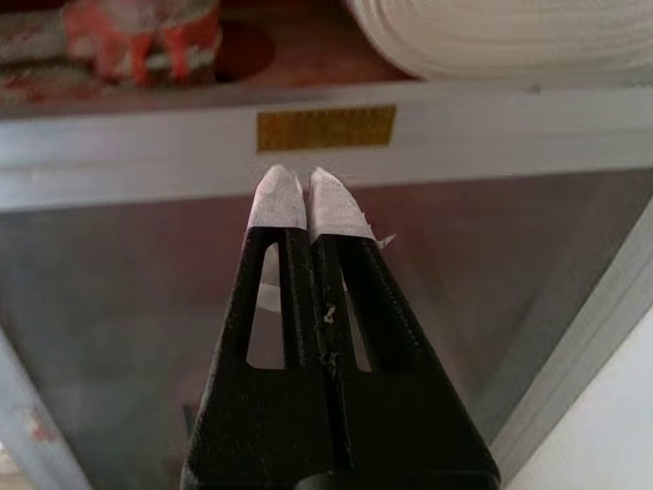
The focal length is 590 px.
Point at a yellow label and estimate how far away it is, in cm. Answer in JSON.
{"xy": [326, 127], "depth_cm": 38.8}
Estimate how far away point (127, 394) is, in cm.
63.3
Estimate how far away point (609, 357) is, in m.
0.66
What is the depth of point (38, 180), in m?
0.41
